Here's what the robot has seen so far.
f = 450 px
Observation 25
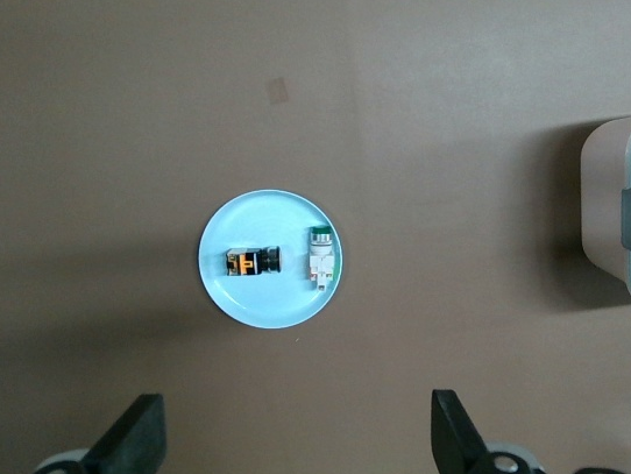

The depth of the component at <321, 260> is 56.9 centimetres.
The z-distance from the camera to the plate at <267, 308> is 61.4 centimetres.
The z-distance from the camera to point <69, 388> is 63.9 centimetres.
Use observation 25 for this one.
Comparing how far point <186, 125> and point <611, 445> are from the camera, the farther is point <611, 445>.
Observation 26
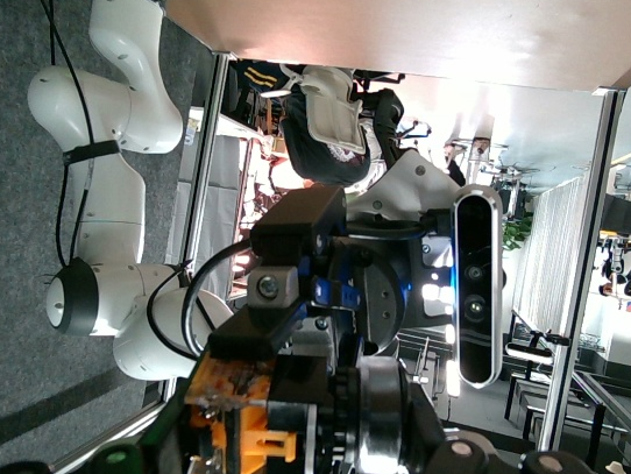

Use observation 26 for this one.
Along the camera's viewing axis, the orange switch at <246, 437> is 12.7 centimetres out.
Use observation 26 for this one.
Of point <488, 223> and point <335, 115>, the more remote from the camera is point <335, 115>.
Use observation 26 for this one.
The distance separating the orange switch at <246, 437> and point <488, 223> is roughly 15.3 centimetres.
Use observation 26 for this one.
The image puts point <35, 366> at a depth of 104.2 centimetres.
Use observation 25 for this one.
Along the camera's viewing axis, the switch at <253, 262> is 56.9 centimetres out.
